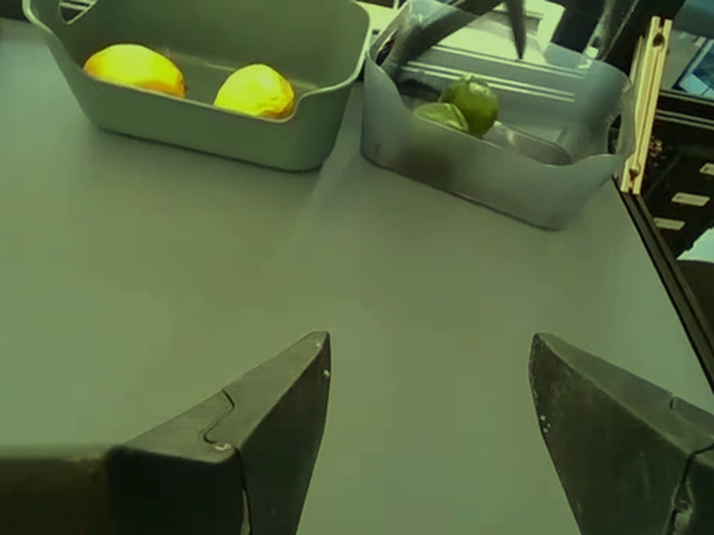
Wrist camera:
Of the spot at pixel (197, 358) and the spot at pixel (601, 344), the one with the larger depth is the spot at pixel (601, 344).
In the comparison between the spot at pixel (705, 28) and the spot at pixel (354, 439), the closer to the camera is the spot at pixel (354, 439).
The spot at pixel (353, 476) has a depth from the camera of 9.0 inches.
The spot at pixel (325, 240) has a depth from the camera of 12.7 inches.
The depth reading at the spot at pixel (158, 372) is 9.7 inches.
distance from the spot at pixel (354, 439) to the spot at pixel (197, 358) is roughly 3.6 inches
